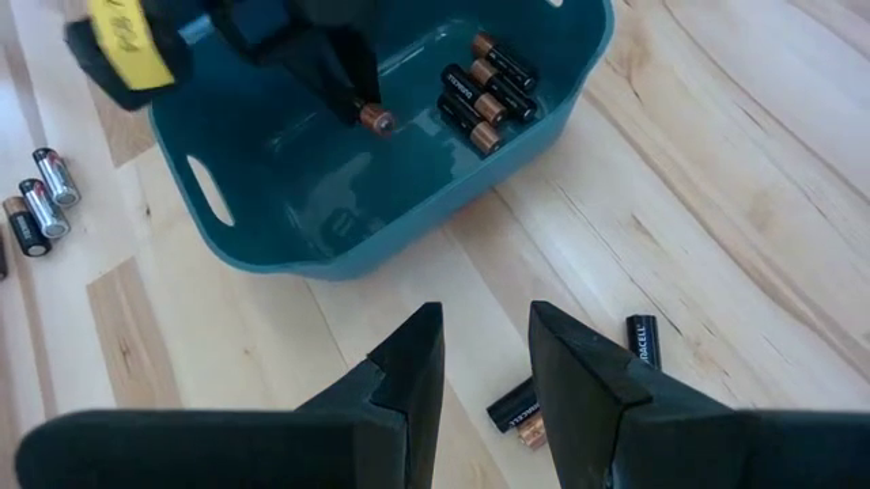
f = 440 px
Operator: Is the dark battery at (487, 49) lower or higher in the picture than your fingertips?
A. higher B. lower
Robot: A
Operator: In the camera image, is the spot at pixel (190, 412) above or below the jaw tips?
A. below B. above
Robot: A
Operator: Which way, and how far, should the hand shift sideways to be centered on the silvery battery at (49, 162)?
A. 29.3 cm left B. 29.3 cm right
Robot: A
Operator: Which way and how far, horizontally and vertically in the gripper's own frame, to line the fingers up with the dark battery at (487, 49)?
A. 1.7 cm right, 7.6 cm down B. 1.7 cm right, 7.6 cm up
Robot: B
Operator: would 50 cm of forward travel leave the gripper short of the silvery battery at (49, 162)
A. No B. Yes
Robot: A
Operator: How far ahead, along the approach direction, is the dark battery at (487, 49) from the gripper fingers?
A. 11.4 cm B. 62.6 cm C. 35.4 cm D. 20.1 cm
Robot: D
